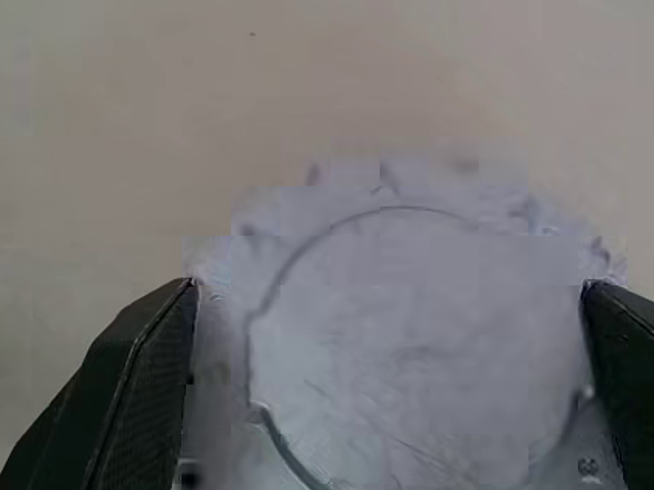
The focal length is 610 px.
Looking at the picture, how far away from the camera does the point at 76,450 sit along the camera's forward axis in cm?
6.7

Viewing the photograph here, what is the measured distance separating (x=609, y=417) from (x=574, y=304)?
0.017 m

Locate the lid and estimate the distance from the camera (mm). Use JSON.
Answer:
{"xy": [414, 358], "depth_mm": 92}

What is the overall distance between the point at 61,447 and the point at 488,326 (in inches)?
2.38

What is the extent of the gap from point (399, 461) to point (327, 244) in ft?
0.116

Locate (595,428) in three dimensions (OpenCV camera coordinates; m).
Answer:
(0.039, 0.026, 0.090)

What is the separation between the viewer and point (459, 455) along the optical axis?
0.287ft

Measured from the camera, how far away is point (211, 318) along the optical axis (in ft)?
0.333

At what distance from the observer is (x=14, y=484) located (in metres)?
0.066

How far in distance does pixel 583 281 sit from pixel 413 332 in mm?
30

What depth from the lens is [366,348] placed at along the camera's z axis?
93 mm

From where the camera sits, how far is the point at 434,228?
104mm

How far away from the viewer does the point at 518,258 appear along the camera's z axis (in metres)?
0.101

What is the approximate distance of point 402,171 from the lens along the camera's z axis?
0.113 metres

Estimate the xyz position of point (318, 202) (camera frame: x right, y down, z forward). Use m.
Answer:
(-0.001, -0.008, 0.109)
